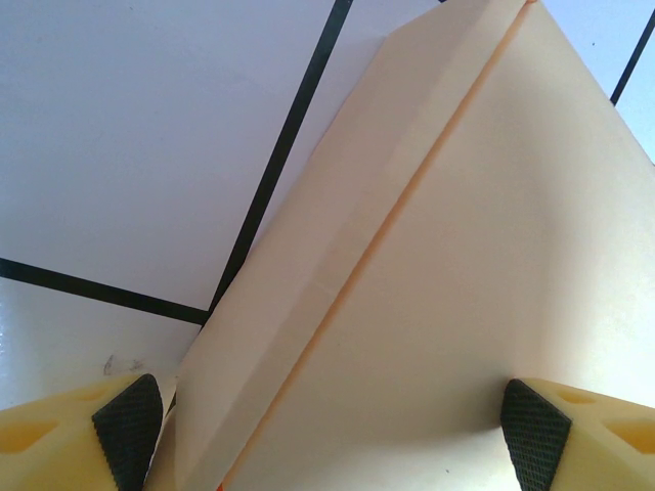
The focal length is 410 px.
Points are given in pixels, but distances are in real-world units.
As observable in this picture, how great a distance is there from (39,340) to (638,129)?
0.196 metres

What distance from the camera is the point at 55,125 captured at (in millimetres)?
80

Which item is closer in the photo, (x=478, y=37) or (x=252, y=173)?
(x=478, y=37)

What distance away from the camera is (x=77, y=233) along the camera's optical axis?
0.087 m

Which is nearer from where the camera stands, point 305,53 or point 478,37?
point 478,37

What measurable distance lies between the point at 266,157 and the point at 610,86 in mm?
120

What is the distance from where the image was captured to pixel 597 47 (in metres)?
0.128

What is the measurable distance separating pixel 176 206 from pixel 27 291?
0.036m

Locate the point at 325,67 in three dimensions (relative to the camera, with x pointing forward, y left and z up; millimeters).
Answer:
(98, 0, 44)

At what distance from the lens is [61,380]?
9.3cm

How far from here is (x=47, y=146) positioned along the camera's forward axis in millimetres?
81

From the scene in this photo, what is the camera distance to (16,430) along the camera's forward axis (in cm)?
7.0

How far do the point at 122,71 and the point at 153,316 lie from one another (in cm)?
5.5

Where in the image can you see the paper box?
(462,257)

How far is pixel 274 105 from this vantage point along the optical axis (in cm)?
9.5

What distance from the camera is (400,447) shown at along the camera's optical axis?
82mm

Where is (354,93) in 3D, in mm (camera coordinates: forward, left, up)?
(100, -7, 38)
